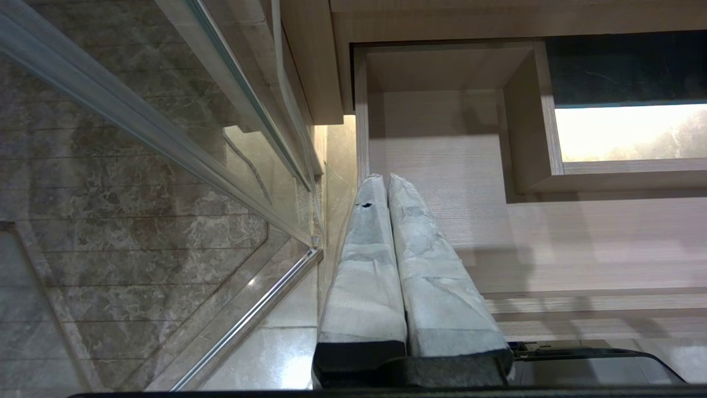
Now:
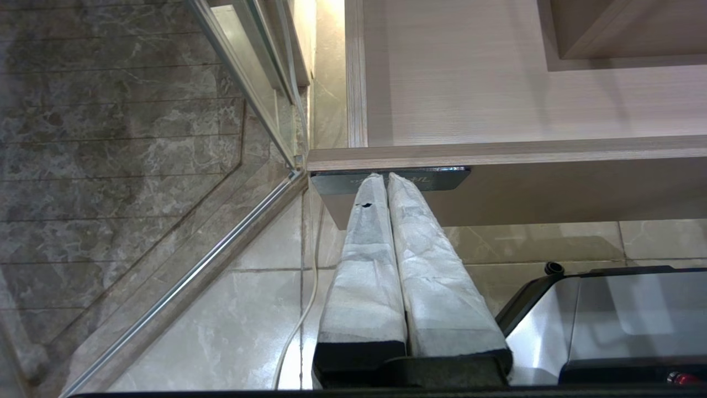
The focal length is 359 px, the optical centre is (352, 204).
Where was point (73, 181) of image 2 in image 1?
[130, 252]
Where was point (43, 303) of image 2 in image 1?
[111, 354]
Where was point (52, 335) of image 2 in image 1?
[119, 381]
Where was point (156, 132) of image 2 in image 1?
[197, 211]
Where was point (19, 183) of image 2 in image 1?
[86, 253]
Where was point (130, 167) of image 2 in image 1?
[176, 240]
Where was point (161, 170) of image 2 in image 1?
[202, 244]
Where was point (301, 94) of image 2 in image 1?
[316, 181]
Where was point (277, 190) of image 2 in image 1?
[298, 264]
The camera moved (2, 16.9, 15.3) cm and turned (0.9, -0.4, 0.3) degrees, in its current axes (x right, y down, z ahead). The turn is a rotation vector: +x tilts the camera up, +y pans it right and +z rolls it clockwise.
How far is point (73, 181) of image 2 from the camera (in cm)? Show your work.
Match in image 1: (130, 252)
Lens distortion: small
Without the rotation = (130, 252) rotated by (-0.9, 0.4, -0.3) degrees = (133, 259)
Parallax in y = 259 - 181 = 78 px
Pixels from centre = 259 - 204 = 55 px
Depth = (focal length * move down - pixels from centre * move ahead) / parallax = (359 * 16.9 - 55 * 15.3) / 78 = (6067.1 - 841.5) / 78 = 5225.6 / 78 = 67.0 cm
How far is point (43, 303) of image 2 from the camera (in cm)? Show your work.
Match in image 1: (111, 354)
Lens distortion: small
Without the rotation = (111, 354) rotated by (-0.9, 0.4, -0.3) degrees = (114, 361)
Parallax in x = 114 - 43 = 71 px
Pixels from centre = 114 - 352 = -238 px
Depth = (focal length * move right - pixels from centre * move ahead) / parallax = (359 * 2 - (-238) * 15.3) / 71 = (718 - (-3641.4)) / 71 = 4359.4 / 71 = 61.4 cm
